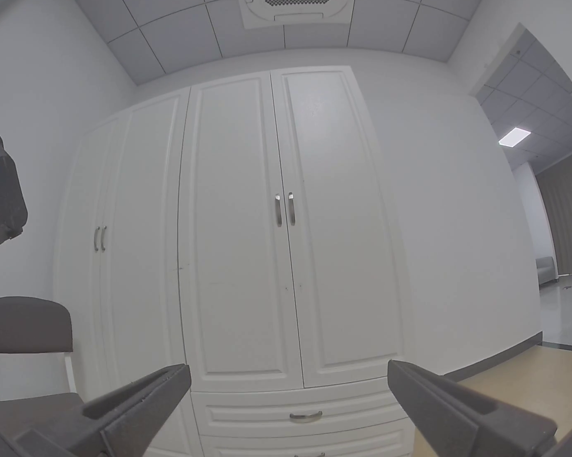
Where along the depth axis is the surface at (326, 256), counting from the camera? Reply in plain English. Relative to the camera, the surface at (326, 256) sits at a depth of 0.686 m.
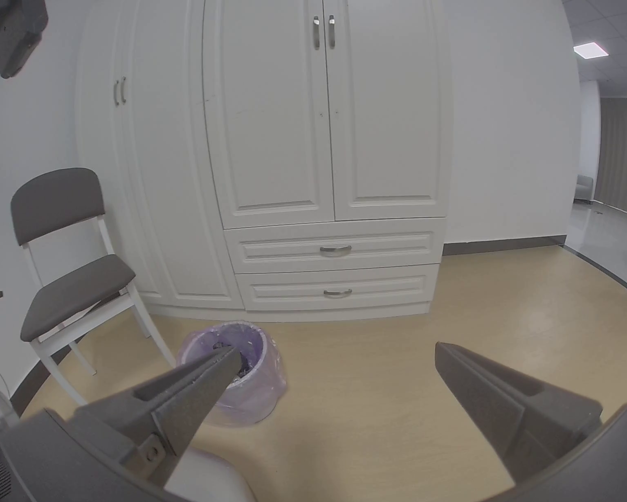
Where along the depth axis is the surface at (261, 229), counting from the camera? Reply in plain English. Relative to the camera, the surface at (261, 229) sits at a depth of 0.720 m.
